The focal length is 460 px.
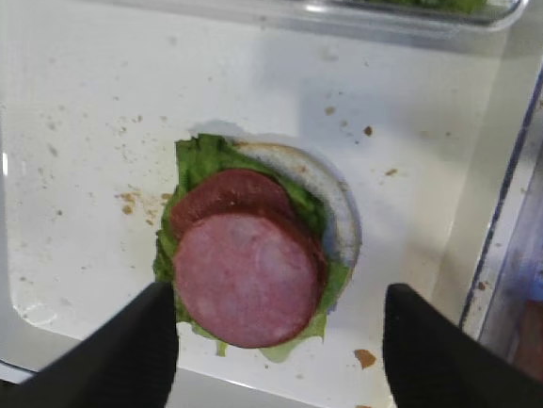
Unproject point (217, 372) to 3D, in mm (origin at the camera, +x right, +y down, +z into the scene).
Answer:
(-30, 96, 266)

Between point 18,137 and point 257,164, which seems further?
point 18,137

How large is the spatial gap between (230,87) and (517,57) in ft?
0.392

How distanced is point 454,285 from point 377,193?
0.054 metres

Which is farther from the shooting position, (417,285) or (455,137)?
(417,285)

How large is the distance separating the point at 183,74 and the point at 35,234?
12.8 cm

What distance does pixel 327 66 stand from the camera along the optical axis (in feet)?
0.653

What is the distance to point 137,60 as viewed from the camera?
0.216 metres

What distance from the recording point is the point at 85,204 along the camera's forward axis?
0.249 metres

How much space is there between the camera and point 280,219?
0.191 m

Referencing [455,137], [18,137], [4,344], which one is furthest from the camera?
[4,344]

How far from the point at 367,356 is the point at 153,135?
0.157 metres

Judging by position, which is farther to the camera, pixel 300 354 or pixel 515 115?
pixel 300 354

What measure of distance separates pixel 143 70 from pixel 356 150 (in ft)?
0.350

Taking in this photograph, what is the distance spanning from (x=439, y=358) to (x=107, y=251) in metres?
0.209

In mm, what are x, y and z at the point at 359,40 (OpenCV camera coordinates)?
(37, -69, 193)

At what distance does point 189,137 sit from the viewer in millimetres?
223

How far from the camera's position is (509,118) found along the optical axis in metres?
0.177

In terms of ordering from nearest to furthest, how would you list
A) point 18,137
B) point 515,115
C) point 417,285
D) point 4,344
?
1. point 515,115
2. point 417,285
3. point 18,137
4. point 4,344

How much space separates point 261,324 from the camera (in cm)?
19.6

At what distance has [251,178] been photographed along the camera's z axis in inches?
7.82

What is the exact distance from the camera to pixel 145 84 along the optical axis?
0.219m

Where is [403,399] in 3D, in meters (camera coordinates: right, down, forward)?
(0.030, 0.044, 0.106)
